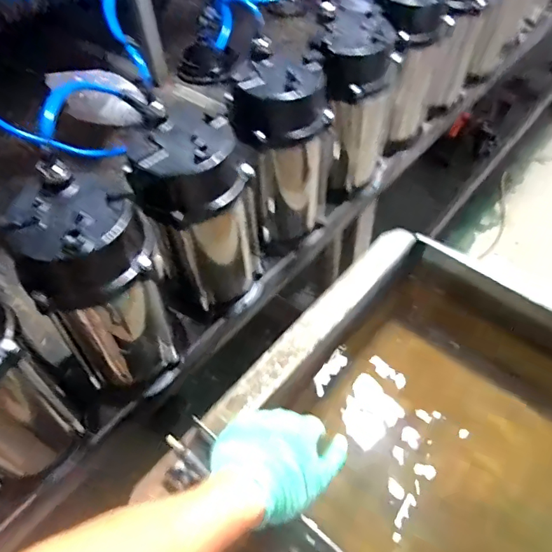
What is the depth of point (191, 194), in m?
0.516
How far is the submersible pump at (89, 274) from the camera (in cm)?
50.6
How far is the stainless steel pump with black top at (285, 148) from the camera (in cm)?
64.0
